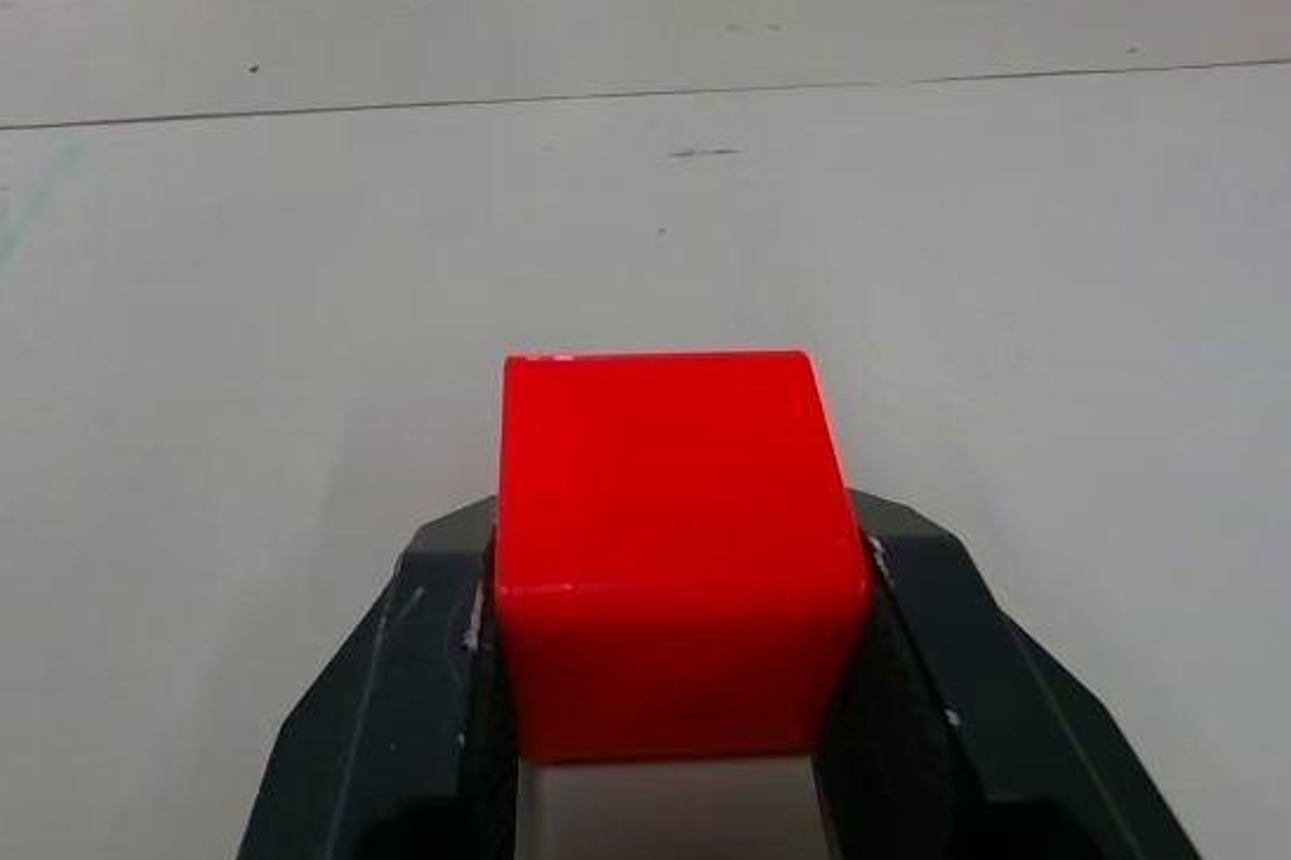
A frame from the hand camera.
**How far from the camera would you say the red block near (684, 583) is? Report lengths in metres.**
Somewhere near 0.069 metres.

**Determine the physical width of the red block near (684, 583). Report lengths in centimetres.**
Looks like 2.8 centimetres.

